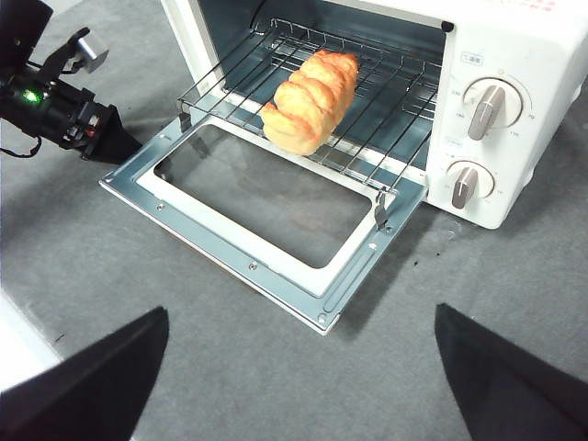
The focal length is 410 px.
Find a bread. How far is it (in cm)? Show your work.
Pixel: (310, 87)
Edges: (277, 146), (348, 53)
Size in the image = √((348 − 277)² + (146 − 53)²) = 117 px
Physical size ≈ 10.6 cm
Depth = focal length × physical size / size in the image = 410 × 10.6 / 117 = 37.1 cm
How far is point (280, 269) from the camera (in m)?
0.349
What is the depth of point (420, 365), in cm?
32.6
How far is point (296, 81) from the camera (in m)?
0.356
